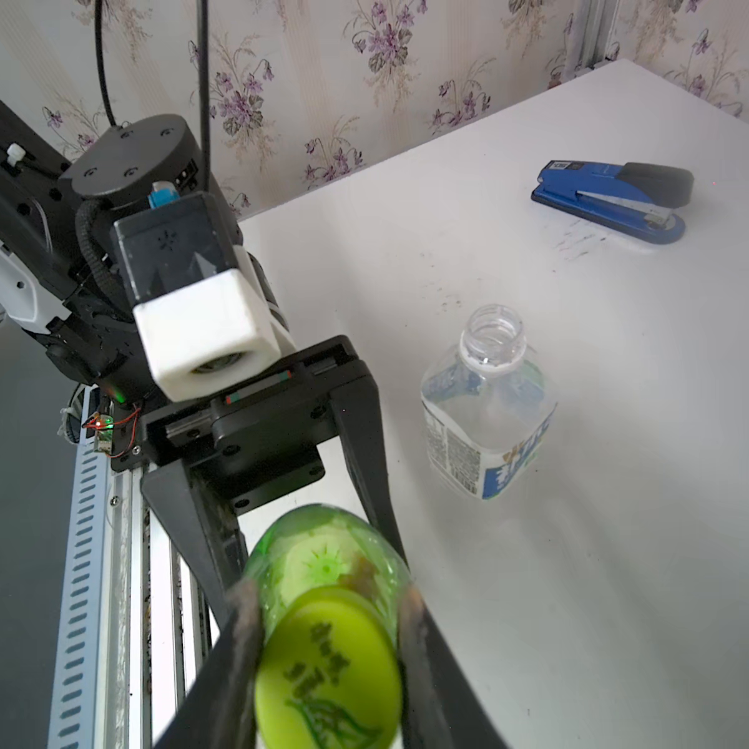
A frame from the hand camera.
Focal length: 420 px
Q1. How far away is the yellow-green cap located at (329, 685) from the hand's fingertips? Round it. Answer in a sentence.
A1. Distance from the claw tips to the yellow-green cap located at (329, 685) is estimated at 0.02 m.

